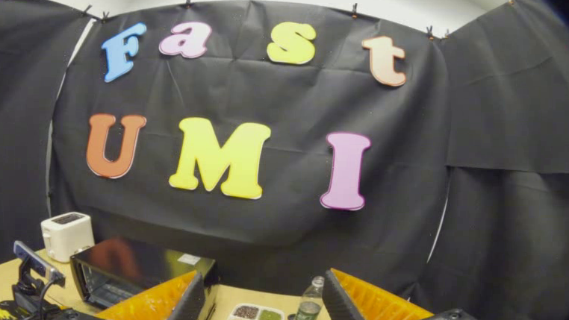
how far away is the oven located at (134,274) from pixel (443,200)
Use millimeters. Estimated: 1034 mm.
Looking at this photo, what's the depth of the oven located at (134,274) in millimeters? The depth is 396 mm.
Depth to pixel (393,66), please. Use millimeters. It's about 835 mm away.
